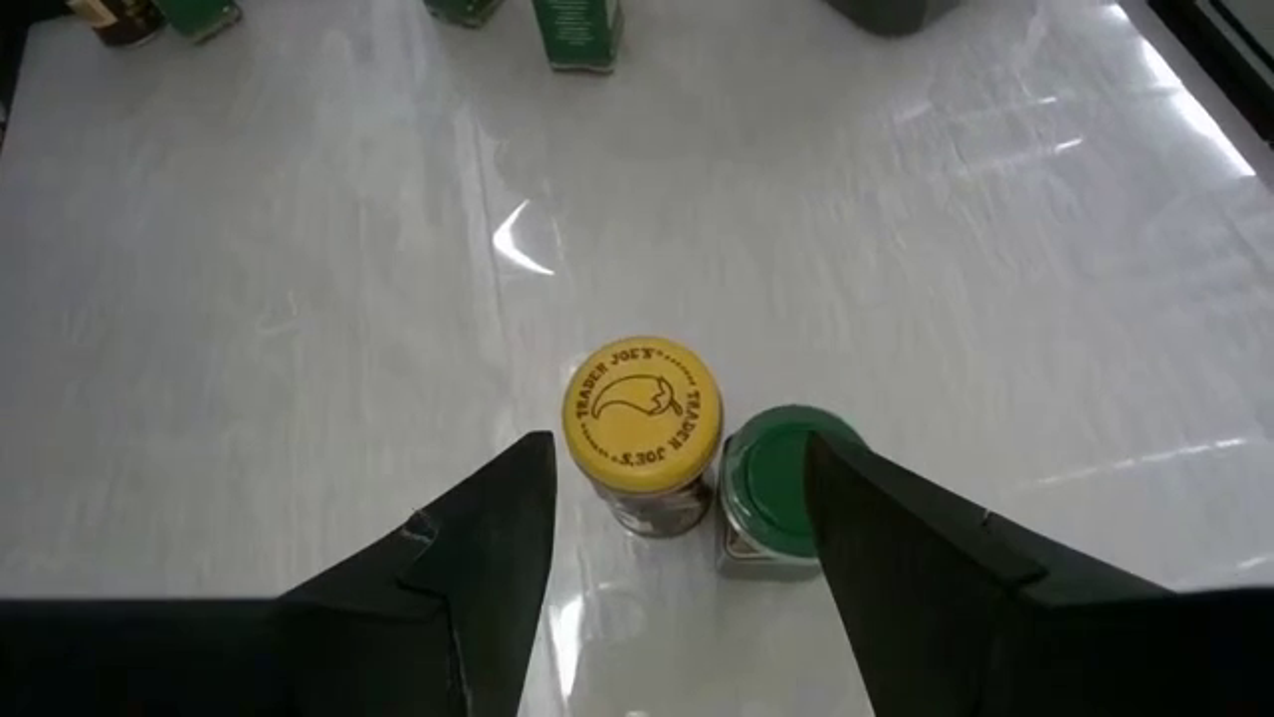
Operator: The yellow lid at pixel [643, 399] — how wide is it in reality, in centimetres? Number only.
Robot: 5
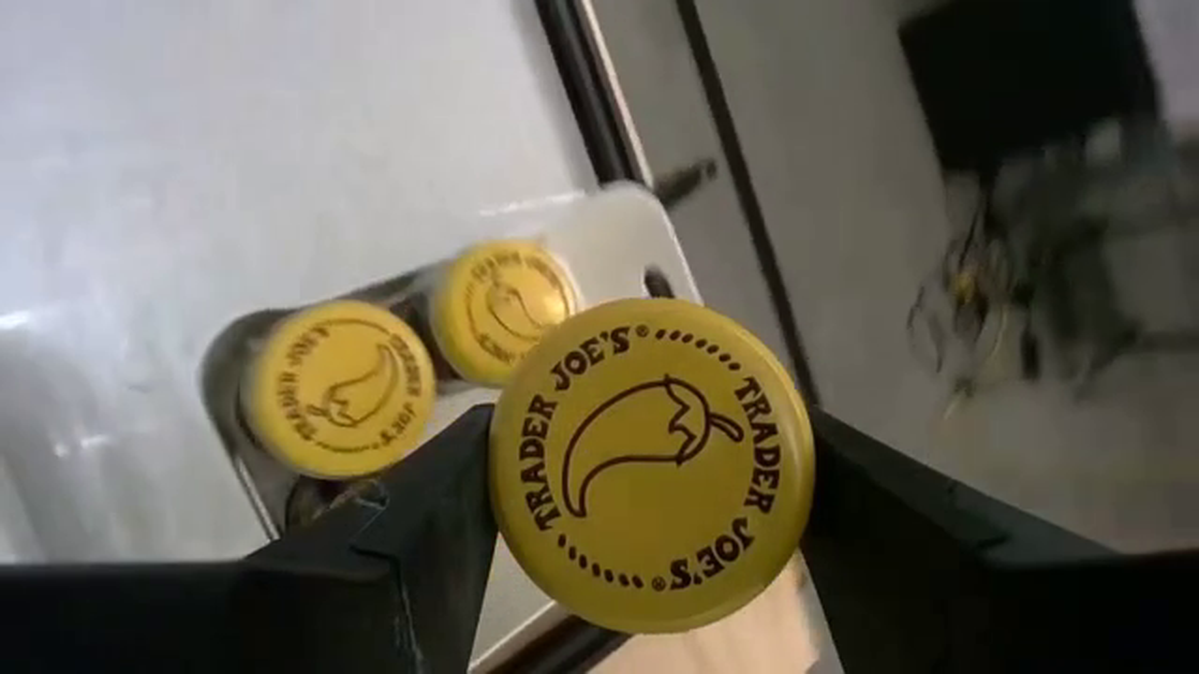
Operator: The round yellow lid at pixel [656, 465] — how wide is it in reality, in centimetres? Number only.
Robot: 5
